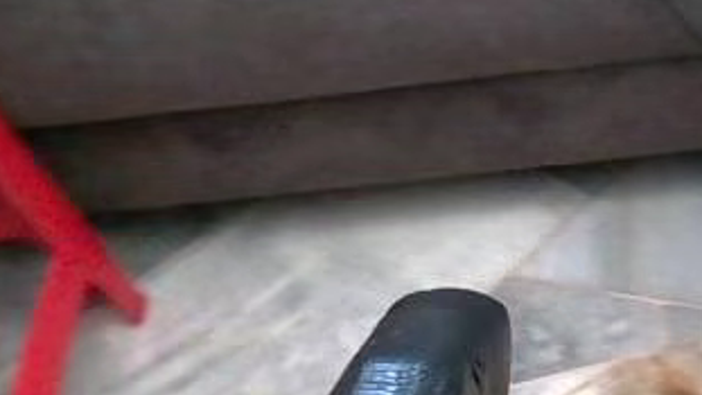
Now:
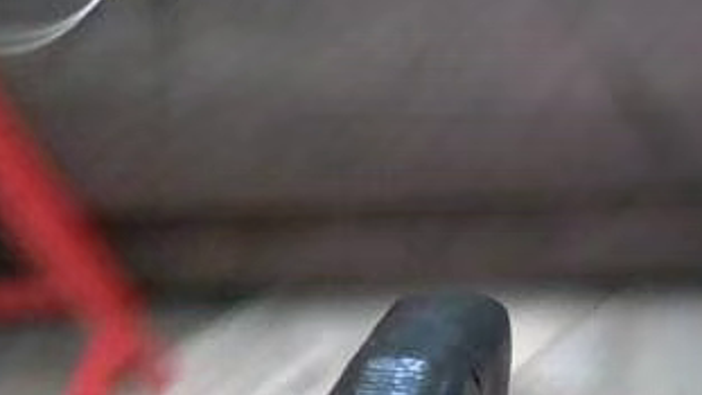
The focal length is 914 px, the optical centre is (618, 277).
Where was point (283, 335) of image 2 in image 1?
[262, 248]
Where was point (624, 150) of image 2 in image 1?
[609, 6]
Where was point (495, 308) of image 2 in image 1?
on the gripper
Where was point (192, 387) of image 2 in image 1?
[170, 309]
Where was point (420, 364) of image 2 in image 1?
on the gripper
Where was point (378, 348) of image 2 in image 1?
on the gripper
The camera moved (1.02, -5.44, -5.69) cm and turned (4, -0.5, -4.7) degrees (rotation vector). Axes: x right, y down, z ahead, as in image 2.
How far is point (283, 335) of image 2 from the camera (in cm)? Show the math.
Match in image 1: (262, 248)
Lens distortion: small
Corrected for the turn = (262, 248) rotated by (-4, 0.5, 4.7) degrees = (272, 283)
Shift in y = 283 - 335 = -52 px
Pixels from centre = 283 - 277 = 6 px
Depth = (focal length * move down - pixels from centre * move ahead) / shift = (914 * (-5.44) - 6 * (-5.69)) / (-52) = (-4972.16 - (-34.14)) / (-52) = -4938.02 / (-52) = 95.0 cm
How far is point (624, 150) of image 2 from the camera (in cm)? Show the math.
Match in image 1: (609, 6)
Lens distortion: small
Corrected for the turn = (609, 6) rotated by (-4, 0.5, 4.7) degrees = (636, 75)
Shift in y = 75 - 150 = -75 px
Pixels from centre = 75 - 277 = -202 px
Depth = (focal length * move down - pixels from centre * move ahead) / shift = (914 * (-5.44) - (-202) * (-5.69)) / (-75) = (-4972.16 - 1149.38) / (-75) = -6121.54 / (-75) = 81.6 cm
